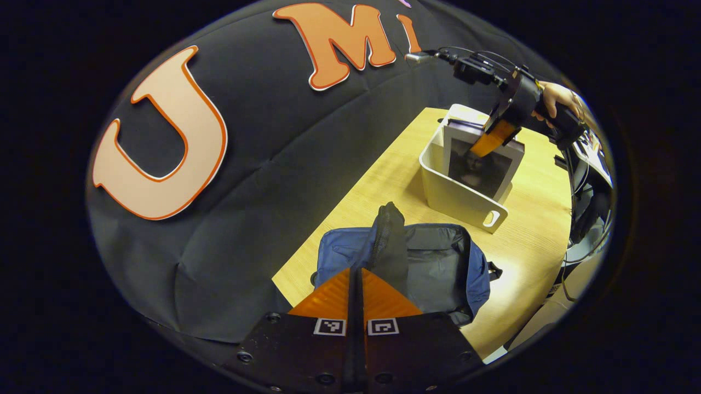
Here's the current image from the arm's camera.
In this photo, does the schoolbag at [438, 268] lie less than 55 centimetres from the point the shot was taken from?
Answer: Yes
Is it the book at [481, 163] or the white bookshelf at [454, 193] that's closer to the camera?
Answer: The book
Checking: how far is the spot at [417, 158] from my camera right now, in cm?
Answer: 60.8 centimetres
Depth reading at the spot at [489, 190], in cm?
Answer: 29.6 centimetres
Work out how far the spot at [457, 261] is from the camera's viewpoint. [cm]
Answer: 31.3 centimetres
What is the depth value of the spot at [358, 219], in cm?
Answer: 54.8 centimetres
